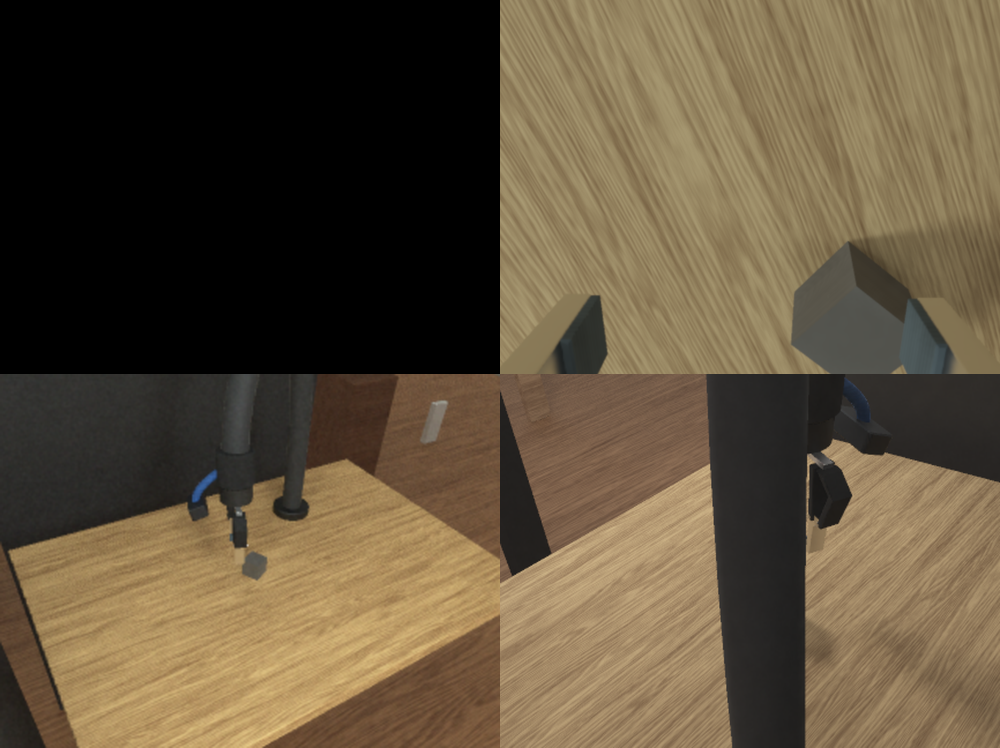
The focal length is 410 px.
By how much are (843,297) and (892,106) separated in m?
0.077

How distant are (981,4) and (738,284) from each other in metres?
0.154

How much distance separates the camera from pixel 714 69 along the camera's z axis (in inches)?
6.68

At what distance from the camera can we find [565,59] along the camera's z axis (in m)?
0.177

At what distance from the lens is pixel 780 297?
202 millimetres

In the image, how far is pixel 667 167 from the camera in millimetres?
187

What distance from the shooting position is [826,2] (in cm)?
15.6

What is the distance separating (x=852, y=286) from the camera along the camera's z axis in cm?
15.4

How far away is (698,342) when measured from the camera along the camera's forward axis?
218 millimetres

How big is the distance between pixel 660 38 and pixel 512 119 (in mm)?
81

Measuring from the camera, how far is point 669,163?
186 millimetres

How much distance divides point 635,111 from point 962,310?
0.573 feet

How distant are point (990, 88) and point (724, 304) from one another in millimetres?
151

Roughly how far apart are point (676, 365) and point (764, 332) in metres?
0.056

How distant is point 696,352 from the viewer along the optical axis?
0.220 meters

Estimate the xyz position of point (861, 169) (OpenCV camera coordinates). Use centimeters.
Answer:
(4.7, -0.7, 17.5)

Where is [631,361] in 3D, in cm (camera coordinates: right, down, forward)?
(-6.7, 9.8, 22.9)

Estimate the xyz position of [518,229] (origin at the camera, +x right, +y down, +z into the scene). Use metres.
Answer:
(-0.118, 0.022, 0.210)
